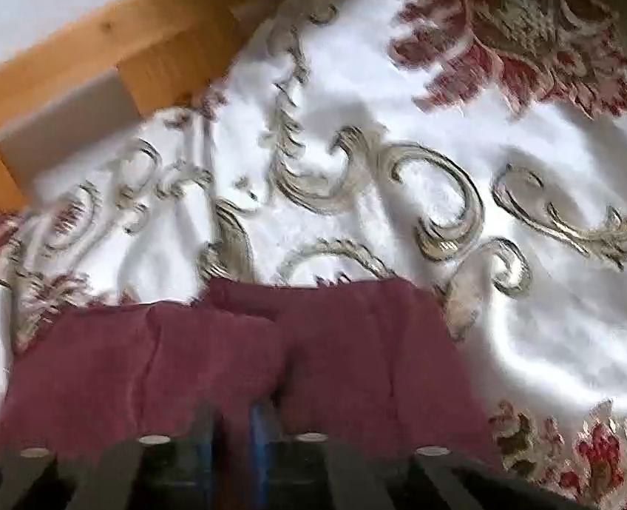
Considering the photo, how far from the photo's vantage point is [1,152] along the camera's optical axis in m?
0.472

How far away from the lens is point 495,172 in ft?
0.827

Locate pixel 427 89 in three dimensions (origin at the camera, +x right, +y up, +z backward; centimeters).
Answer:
(6.4, 9.0, -28.7)

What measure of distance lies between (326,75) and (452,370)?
222 mm

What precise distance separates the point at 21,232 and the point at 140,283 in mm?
208

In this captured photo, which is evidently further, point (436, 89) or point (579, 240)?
point (436, 89)

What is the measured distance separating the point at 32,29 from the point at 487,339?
0.517m

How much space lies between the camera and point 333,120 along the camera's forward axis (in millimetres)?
326

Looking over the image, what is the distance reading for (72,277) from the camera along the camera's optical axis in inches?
14.17

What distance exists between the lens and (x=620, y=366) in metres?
0.167

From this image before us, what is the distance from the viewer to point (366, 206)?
11.49 inches

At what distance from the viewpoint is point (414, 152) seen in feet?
0.919

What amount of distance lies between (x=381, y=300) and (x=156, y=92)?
14.02 inches

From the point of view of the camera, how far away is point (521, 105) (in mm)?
261

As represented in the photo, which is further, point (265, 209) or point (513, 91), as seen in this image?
point (265, 209)

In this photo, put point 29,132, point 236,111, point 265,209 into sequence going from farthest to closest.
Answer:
point 29,132 → point 236,111 → point 265,209

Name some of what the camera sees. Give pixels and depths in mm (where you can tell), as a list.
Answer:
- bedspread [554, 250]: 217 mm
- maroon garment [222, 353]

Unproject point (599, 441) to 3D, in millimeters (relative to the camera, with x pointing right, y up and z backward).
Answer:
(98, -60, -159)
